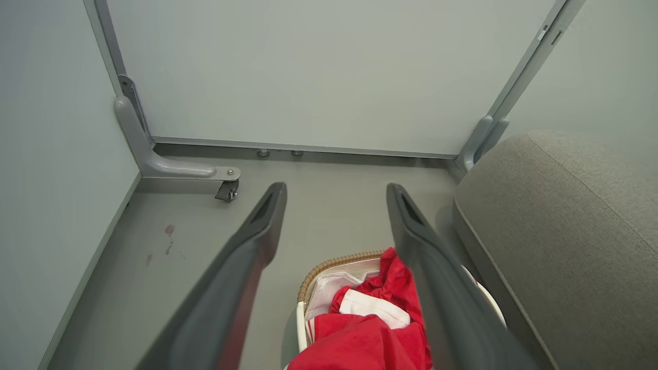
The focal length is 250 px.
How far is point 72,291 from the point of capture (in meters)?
0.34

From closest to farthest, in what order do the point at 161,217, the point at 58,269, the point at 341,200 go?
the point at 58,269 < the point at 161,217 < the point at 341,200

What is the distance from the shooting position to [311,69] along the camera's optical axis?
585 millimetres

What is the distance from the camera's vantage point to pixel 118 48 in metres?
0.49

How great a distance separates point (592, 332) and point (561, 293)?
0.06m

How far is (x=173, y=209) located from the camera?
59.0 centimetres

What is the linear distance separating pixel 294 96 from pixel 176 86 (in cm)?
27.0

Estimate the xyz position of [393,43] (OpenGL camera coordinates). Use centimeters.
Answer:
(15.0, 30.8, -57.6)

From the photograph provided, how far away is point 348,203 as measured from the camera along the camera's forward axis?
70.8 centimetres

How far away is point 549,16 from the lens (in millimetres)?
585

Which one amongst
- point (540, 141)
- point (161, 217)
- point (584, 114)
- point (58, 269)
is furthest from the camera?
point (584, 114)

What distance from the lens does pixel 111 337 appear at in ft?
1.28

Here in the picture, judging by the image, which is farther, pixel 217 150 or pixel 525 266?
pixel 217 150

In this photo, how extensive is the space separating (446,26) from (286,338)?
737 mm

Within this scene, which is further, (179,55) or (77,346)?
(179,55)

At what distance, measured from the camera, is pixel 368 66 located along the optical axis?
60.2cm

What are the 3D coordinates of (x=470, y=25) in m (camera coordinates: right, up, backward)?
(0.332, 0.355, -0.573)

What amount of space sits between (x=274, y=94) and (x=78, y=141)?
382 mm

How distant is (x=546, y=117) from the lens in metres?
0.81

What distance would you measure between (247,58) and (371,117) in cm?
35.1

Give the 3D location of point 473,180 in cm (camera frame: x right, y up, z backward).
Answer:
(33.3, -0.9, -56.9)

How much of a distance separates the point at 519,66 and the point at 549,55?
0.277 ft

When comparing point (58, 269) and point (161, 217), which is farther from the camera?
point (161, 217)
